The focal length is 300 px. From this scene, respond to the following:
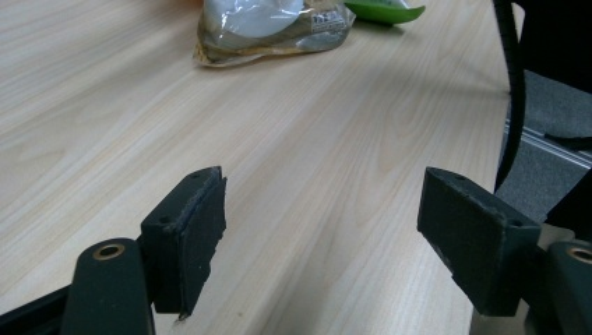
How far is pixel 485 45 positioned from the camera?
305 millimetres

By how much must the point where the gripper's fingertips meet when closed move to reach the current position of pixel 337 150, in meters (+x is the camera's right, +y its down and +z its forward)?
(0.018, -0.019, 0.088)

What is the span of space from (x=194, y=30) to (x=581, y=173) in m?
1.394

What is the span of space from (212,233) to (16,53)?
24.7 cm

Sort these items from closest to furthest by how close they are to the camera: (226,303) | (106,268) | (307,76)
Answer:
(106,268), (226,303), (307,76)

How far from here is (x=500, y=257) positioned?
68mm

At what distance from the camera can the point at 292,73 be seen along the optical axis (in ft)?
0.800

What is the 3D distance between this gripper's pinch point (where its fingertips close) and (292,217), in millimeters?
60

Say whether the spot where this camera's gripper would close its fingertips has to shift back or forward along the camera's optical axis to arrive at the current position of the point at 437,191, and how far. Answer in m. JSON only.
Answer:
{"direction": "back", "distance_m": 0.023}

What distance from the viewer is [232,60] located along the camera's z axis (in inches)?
9.30

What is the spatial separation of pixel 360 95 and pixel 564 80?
147.8 cm

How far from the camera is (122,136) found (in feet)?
0.619

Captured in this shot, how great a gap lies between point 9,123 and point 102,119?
52mm

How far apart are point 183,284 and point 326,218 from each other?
0.110 metres

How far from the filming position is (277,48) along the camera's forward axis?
247 mm

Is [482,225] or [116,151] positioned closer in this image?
[482,225]

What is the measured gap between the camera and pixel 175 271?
0.226 ft

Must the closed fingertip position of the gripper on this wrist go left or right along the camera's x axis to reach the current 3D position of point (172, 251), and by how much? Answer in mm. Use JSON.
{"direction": "left", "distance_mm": 37}

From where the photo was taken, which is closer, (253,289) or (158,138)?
(253,289)

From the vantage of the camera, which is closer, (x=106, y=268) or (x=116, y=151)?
(x=106, y=268)

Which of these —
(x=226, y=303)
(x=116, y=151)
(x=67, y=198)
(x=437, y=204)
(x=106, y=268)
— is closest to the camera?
(x=106, y=268)

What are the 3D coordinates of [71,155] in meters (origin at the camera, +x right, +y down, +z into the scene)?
(-0.132, -0.007, 0.176)

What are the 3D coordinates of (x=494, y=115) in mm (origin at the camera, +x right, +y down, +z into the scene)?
(159, -42, 241)

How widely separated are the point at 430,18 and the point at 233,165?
0.923 ft

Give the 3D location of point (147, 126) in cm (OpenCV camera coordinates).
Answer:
(-9.6, -2.7, 19.6)

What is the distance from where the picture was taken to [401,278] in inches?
6.11

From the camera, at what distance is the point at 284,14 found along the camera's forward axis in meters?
0.239
